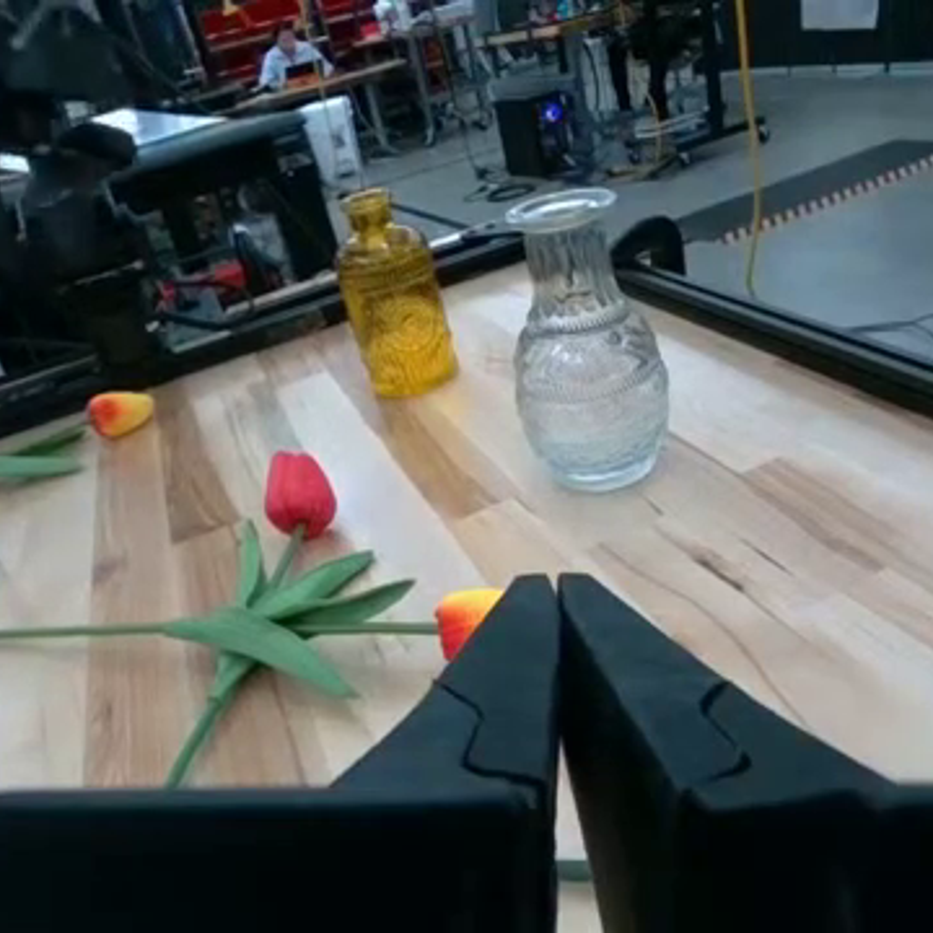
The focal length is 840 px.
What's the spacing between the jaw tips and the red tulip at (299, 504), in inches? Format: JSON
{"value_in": 12.3}
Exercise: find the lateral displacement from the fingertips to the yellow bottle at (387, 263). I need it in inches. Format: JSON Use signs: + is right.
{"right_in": -2.7}
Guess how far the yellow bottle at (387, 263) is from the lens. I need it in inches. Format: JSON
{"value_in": 20.7}
